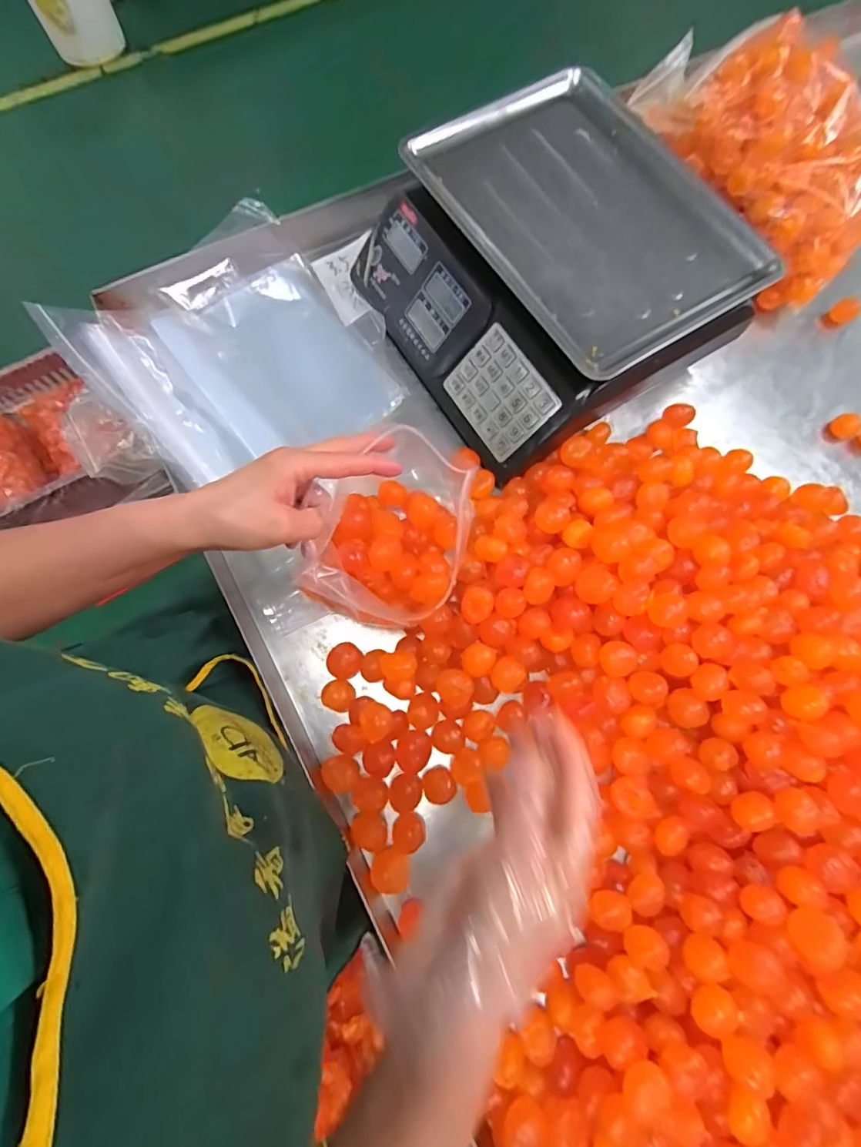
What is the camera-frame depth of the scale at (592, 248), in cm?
52.2
